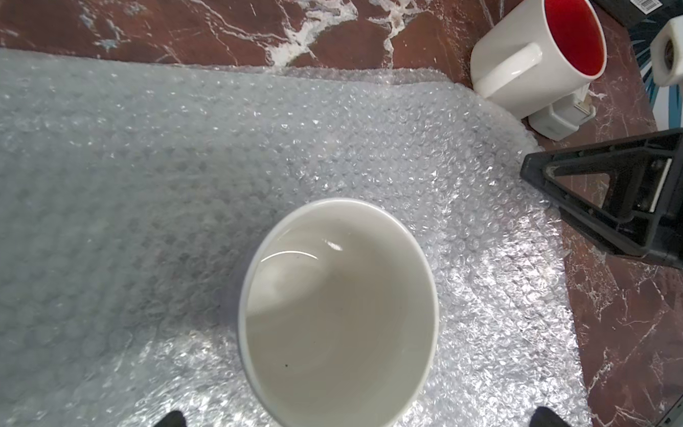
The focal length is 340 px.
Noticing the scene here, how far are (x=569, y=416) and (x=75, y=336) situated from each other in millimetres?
376

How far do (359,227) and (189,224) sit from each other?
0.10m

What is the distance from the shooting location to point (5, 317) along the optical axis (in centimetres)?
15.8

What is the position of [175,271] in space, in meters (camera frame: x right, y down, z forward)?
(-0.090, 0.030, 0.189)

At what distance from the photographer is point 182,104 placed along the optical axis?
0.691ft

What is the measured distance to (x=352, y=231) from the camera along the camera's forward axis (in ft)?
0.54

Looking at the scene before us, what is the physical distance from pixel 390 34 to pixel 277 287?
8.61 inches

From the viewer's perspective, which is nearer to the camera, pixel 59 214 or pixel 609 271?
pixel 59 214

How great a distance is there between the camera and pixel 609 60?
18.37 inches

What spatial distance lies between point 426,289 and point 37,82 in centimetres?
21.6

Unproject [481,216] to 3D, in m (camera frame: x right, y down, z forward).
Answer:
(0.124, 0.003, 0.298)

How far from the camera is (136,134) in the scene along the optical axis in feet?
0.64

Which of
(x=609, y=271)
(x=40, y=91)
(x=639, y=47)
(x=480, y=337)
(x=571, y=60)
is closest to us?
(x=40, y=91)

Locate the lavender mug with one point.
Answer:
[338,320]

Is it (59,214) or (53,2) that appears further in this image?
(53,2)

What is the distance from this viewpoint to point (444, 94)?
0.30 meters

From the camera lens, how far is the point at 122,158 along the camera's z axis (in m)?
0.19

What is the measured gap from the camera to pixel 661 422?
1.167ft
